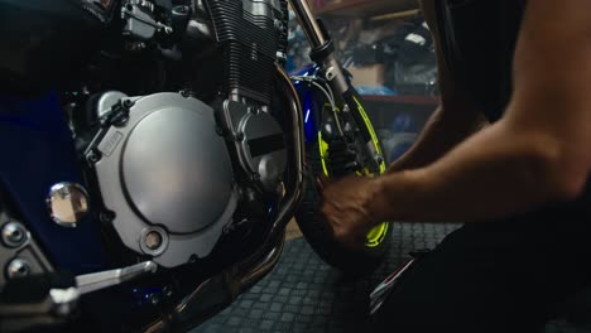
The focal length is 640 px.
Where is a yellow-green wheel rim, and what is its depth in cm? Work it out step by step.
Position in the image: (323, 154)
Edges: (354, 99), (378, 245)
Span in pixels = √((378 − 354)² + (245 − 99)²) = 148 px
Physical span ≈ 38.5 cm
Depth = focal length × physical span / span in pixels = 640 × 38.5 / 148 = 166.5 cm
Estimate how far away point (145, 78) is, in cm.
124.0
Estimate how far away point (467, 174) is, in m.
0.88
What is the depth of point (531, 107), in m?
0.84
